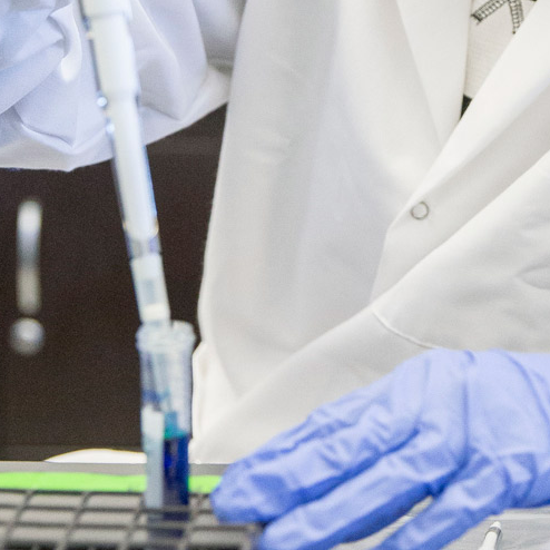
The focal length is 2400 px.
<question>In the actual world, the blue nitrile glove at [455, 451] is how far from the pipette with white tip at [111, 68]? I need it in m. Reply in plain English.</question>
<answer>As the crow flies, the blue nitrile glove at [455, 451] to the pipette with white tip at [111, 68] is 0.169 meters.</answer>
<question>how wide would u say the clear plastic tube at [165, 410] is
I need it in m. Reply in plain English.</question>
<answer>The width across the clear plastic tube at [165, 410] works out to 0.015 meters.</answer>
<question>From this vantage point, how far off is the clear plastic tube at [165, 410]? I need it in m. Reply in plain English.</question>
<answer>In this image, the depth of the clear plastic tube at [165, 410] is roughly 0.751 meters.</answer>
